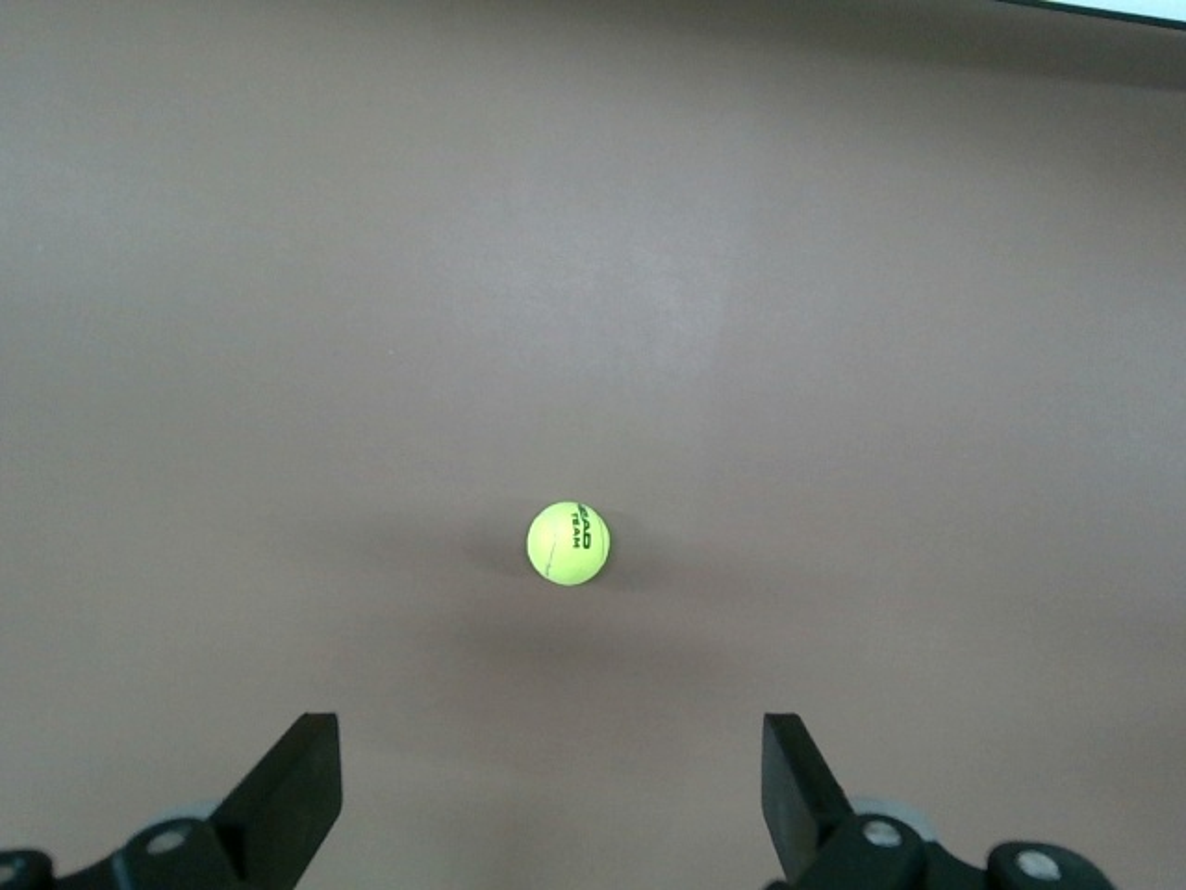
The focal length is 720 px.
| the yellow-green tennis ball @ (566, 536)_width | 64 mm |
